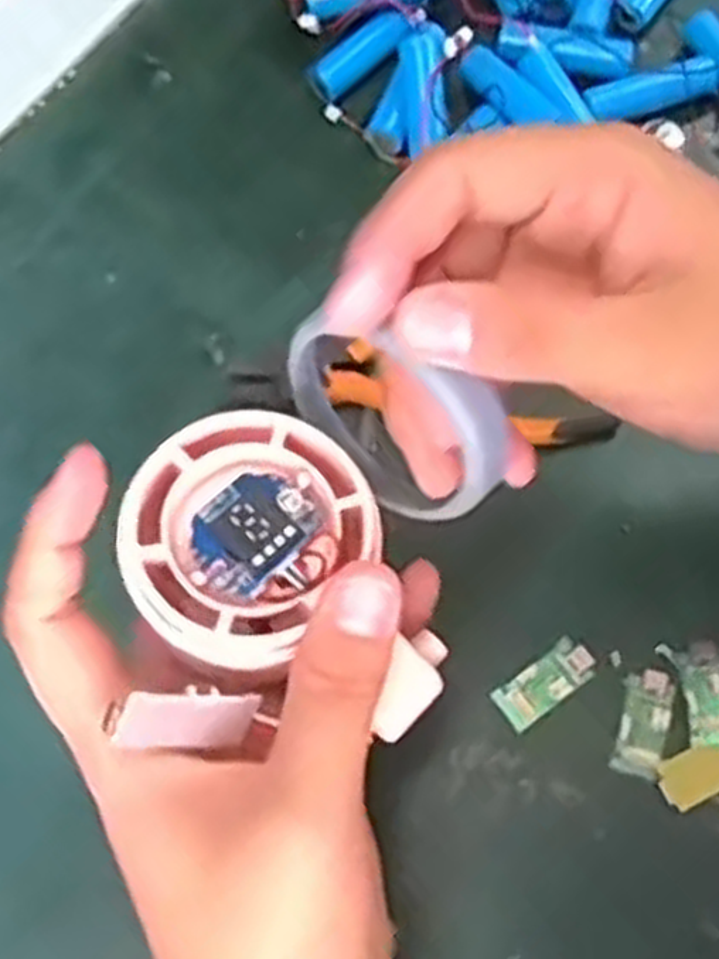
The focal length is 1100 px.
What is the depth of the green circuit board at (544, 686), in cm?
33.8
